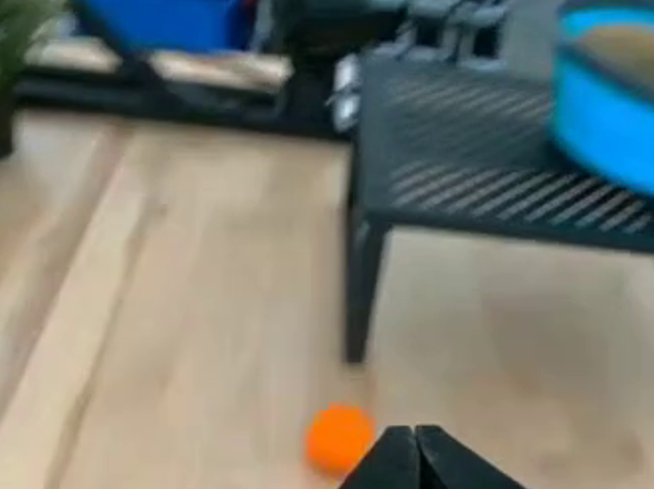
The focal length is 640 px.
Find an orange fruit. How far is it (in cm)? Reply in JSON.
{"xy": [341, 430], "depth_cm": 39.1}
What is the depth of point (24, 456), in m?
0.38
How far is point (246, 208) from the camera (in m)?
0.58
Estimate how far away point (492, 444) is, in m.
0.43
